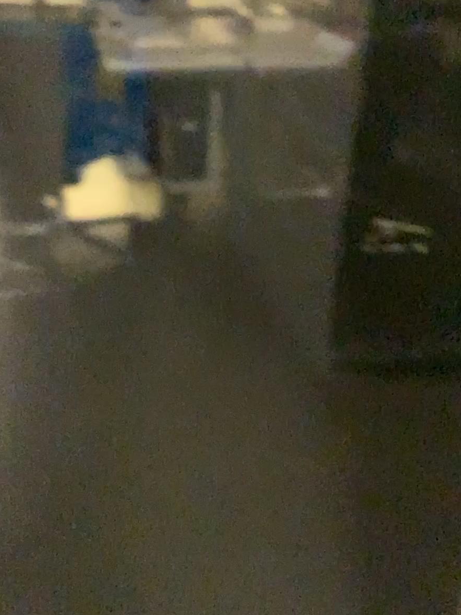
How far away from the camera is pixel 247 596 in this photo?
1.88 metres

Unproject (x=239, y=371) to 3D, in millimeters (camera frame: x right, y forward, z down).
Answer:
(29, 2664, 197)

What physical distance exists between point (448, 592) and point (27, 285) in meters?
1.76

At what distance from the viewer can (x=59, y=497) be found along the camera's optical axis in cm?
211

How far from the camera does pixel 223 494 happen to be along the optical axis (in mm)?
2160

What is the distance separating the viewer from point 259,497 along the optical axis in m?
2.16

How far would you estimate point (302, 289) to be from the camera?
10.5 ft

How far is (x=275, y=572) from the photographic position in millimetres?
1944

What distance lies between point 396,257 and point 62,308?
4.54 feet

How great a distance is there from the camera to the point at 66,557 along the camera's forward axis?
6.36ft

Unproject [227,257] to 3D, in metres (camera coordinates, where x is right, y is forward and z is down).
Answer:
(-0.01, 3.38, -0.20)

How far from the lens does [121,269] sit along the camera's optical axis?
3.19m

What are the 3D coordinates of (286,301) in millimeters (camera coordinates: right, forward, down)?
(203, 3099, -23)

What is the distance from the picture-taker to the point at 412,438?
95.3 inches
